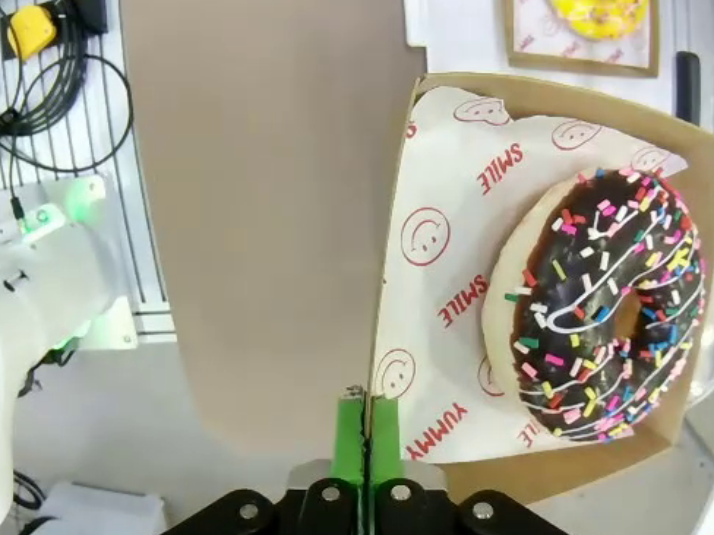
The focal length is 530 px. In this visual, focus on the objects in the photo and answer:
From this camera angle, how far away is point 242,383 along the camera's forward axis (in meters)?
0.540

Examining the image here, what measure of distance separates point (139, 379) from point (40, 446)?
2.151 feet

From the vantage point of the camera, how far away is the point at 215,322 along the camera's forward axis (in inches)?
20.20

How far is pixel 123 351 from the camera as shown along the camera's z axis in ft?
5.455

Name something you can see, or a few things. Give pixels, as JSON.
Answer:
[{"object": "sprinkle donut", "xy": [604, 307]}, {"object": "cardboard box", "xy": [458, 231]}]

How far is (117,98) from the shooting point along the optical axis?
22.54 inches

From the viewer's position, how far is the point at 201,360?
20.86 inches

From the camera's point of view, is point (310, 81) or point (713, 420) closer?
point (310, 81)

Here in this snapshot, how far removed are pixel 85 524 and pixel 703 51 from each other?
7.376ft

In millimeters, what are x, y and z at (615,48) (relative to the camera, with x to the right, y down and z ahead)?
(227, -193, 402)

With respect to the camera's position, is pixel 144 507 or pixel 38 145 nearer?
pixel 38 145

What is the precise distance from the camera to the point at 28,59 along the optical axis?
53.5cm

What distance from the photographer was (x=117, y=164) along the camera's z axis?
606mm

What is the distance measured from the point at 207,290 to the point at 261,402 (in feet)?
0.458

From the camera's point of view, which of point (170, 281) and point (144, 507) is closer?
point (170, 281)

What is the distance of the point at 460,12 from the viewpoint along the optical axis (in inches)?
15.81

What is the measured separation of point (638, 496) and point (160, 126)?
2136 millimetres

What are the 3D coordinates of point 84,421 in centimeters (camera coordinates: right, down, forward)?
(-103.2, 57.9, 176.8)
